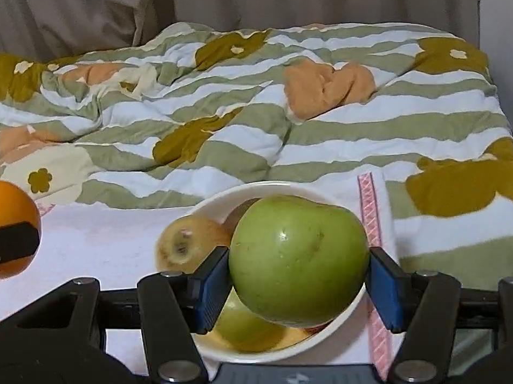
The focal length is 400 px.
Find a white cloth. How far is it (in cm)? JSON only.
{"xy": [101, 243], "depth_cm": 43.2}
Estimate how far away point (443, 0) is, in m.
1.327
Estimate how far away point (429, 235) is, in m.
0.527
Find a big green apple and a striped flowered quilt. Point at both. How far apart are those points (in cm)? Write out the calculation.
Big green apple: at (299, 259), depth: about 11.7 cm
Striped flowered quilt: at (236, 119), depth: about 86.1 cm
Offset in the image plane: about 17.3 cm
Depth offset = 86.1 - 11.7 = 74.4 cm
Straight-line distance = sqrt(offset in the image plane^2 + depth offset^2) = sqrt(17.3^2 + 74.4^2) = 76.4 cm
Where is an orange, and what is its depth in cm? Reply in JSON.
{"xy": [1, 203], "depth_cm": 17.8}
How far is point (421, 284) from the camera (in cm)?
9.7
